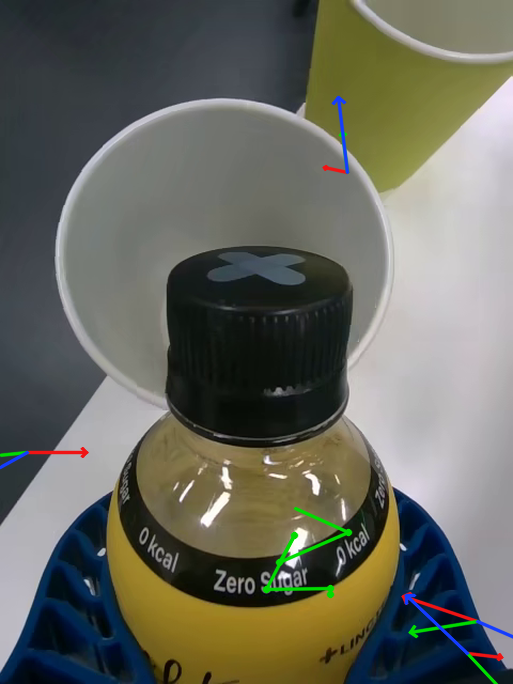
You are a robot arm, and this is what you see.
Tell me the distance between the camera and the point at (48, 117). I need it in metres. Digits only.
1.33
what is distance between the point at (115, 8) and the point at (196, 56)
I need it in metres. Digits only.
0.33
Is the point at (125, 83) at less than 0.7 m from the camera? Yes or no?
no
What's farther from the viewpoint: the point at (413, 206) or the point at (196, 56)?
point at (196, 56)
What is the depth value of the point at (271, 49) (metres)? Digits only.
1.40
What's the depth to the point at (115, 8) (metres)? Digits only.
1.40
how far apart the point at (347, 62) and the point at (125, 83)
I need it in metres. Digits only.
1.29
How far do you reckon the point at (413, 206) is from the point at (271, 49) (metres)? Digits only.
1.20
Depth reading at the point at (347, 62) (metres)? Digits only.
0.35
